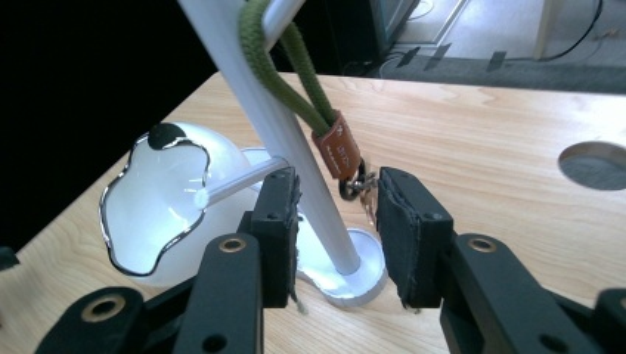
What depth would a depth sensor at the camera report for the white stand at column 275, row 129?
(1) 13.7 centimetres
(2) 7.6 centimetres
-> 1
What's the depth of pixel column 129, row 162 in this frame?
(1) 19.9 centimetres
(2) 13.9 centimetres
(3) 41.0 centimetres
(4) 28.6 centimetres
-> 4
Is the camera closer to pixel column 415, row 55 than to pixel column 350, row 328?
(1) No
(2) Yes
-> 1
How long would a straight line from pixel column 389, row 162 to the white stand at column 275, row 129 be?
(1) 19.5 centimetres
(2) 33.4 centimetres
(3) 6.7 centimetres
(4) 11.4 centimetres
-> 1
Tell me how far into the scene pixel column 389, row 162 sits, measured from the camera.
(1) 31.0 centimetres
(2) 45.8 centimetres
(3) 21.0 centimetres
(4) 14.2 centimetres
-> 1
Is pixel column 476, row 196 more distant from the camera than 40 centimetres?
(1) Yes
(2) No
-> 2
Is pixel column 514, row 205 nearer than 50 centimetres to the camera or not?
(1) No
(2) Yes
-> 2
